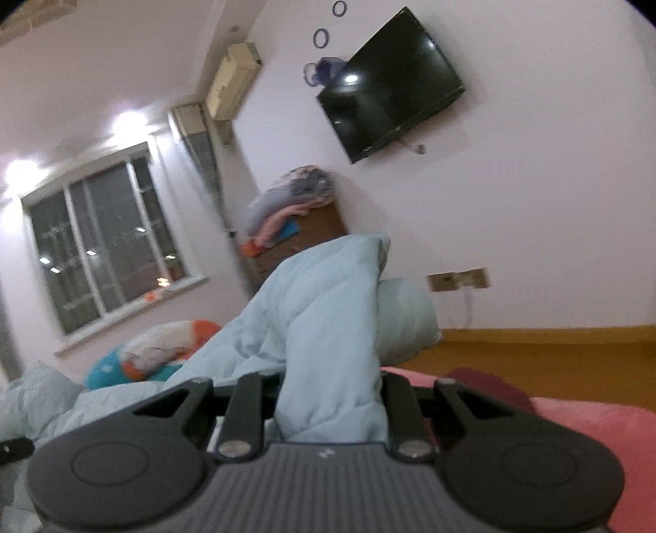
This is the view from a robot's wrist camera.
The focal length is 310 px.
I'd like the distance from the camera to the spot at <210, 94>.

187.1 cm

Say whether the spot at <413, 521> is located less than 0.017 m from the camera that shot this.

nope

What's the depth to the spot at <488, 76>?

70.1 cm

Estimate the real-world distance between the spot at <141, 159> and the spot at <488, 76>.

246.2 cm

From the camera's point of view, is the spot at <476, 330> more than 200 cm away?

nope

